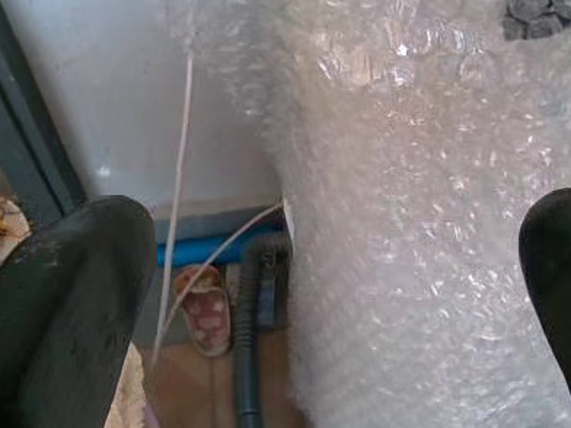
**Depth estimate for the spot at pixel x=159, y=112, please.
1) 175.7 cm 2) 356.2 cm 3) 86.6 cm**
3)

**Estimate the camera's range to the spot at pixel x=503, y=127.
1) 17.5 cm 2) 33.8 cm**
1)

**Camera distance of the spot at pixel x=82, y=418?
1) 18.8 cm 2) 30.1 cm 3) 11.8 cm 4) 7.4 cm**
4)

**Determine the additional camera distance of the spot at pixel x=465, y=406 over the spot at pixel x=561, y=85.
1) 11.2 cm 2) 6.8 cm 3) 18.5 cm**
1)

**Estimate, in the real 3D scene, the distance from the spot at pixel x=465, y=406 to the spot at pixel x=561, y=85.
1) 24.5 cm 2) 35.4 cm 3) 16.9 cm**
3)

